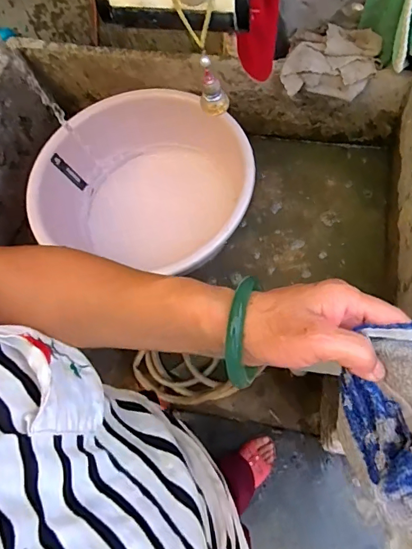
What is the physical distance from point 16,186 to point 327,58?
60.2 centimetres

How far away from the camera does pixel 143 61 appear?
2.326 feet

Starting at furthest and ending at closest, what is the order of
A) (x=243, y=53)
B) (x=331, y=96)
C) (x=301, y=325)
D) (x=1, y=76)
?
(x=1, y=76)
(x=331, y=96)
(x=243, y=53)
(x=301, y=325)

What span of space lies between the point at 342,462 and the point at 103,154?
3.384ft

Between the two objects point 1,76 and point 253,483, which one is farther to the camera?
point 253,483

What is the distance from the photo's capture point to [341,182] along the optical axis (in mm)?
785

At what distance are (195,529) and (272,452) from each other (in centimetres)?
98.8

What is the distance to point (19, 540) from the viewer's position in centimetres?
23.7

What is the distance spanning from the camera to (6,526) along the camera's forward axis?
23.4 centimetres

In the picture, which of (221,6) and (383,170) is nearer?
(221,6)

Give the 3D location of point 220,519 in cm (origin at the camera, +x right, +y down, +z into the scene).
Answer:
(1.8, 21.5, 41.6)

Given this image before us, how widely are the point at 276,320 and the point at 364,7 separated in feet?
1.920

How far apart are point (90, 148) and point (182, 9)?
18.59 inches

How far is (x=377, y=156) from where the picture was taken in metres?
0.776

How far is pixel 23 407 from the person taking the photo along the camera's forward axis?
0.272 meters

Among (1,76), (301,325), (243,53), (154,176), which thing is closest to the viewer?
(301,325)

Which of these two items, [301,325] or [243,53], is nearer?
[301,325]

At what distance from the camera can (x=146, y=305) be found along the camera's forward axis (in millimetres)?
317

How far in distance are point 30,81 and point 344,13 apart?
1.561 feet

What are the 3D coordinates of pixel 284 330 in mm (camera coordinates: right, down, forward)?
(51, 32, 261)

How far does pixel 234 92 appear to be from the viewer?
2.432 ft

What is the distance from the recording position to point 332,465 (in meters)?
1.222

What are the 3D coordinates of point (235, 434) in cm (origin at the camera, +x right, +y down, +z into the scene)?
(10.2, 45.2, 131.1)
